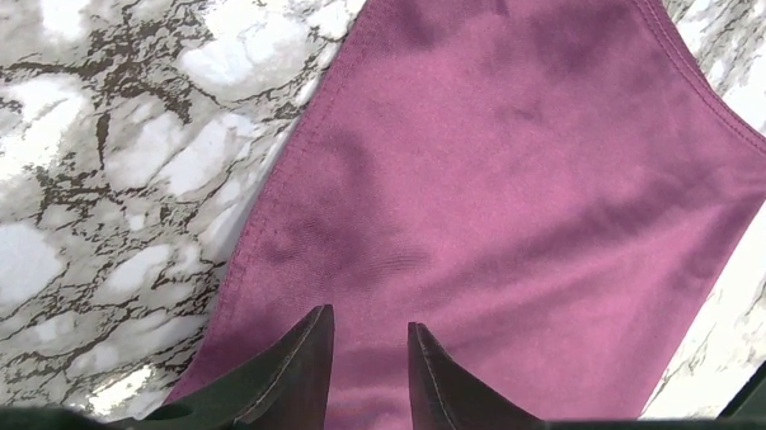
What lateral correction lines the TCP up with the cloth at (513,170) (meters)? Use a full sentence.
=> The off-center distance of the cloth at (513,170) from the gripper centerline is 0.060 meters to the right.
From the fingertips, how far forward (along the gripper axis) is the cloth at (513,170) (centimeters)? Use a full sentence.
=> Measured along the approach axis, the fingertips are short of the cloth at (513,170) by 8.4 centimeters.
